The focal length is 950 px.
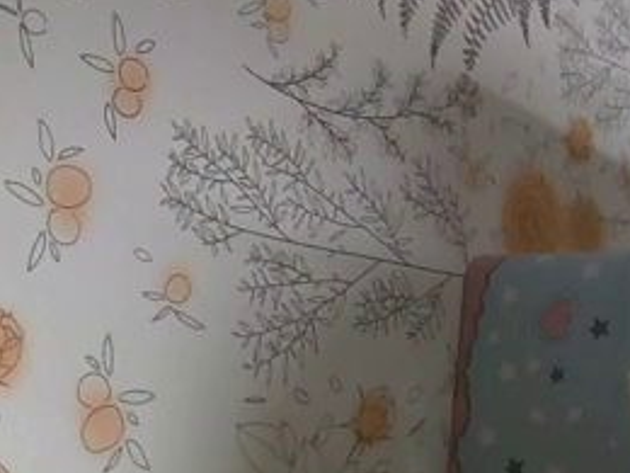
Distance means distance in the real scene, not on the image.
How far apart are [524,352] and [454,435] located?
0.129ft

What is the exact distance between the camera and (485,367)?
33.8 centimetres

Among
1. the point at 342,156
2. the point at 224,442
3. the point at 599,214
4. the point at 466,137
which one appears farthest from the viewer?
the point at 599,214

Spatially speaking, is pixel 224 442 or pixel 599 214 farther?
pixel 599 214

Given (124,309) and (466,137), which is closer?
(124,309)

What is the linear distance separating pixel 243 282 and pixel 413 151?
0.092 meters

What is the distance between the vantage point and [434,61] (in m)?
0.347

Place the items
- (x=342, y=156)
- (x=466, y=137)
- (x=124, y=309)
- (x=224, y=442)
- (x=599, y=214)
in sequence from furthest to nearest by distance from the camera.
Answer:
(x=599, y=214), (x=466, y=137), (x=342, y=156), (x=224, y=442), (x=124, y=309)

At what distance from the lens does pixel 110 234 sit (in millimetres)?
240

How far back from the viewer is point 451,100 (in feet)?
1.158

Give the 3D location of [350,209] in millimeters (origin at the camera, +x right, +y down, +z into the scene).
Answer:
(11, -9, 309)

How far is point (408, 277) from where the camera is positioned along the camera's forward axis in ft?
1.078

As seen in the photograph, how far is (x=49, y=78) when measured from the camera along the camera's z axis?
228 mm

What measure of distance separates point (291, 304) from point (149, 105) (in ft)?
0.250

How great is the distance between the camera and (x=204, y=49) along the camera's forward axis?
0.872 feet

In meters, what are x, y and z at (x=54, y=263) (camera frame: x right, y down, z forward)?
(-0.064, 0.007, 0.227)

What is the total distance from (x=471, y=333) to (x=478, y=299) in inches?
0.49

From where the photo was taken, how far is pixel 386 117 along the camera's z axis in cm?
32.4

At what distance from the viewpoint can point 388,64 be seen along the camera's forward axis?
1.071 feet

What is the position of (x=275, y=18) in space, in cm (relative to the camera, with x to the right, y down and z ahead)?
(-1.3, -6.7, 28.7)

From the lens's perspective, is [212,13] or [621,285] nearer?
[212,13]

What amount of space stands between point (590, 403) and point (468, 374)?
0.046 metres

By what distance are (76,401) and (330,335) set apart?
0.308 feet
